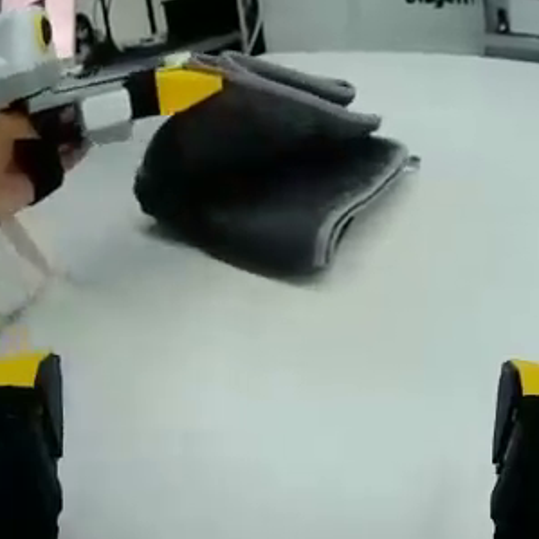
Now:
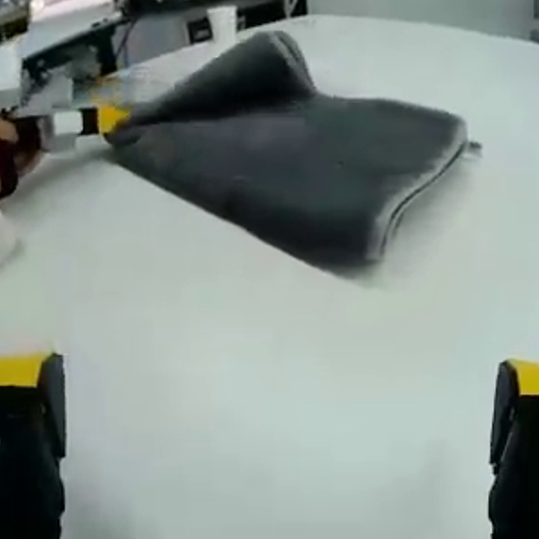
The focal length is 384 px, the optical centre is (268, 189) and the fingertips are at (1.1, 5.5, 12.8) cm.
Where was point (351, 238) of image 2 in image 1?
[295, 253]
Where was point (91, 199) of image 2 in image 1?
[68, 233]
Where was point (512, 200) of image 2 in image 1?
[454, 206]
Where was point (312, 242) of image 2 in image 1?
[260, 258]
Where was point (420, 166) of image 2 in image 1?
[360, 182]
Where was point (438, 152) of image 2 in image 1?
[378, 167]
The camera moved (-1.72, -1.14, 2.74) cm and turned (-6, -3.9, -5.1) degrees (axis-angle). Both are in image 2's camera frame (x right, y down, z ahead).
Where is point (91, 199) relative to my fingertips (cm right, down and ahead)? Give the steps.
Match in image 1: (68, 233)
Lens distortion: too large to triangulate
Depth ≈ 32.3 cm
Right of the camera ≈ -16.2 cm
Down from the camera ≈ 0.9 cm
From the fingertips = (right, down, depth) - fingertips = (-16.2, 0.9, 32.3) - (1.1, 5.5, 12.8) = (-17.3, -4.6, 19.5) cm
Between the fingers? no
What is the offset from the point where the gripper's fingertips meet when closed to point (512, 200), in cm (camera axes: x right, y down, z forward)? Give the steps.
Match in image 1: (454, 206)
Lens distortion: too large to triangulate
Depth ≈ 26.2 cm
Right of the camera ≈ 19.5 cm
Down from the camera ≈ 0.9 cm
From the fingertips = (right, down, depth) - fingertips = (19.5, 0.9, 26.2) - (1.1, 5.5, 12.8) = (18.4, -4.6, 13.4) cm
Between the fingers? no
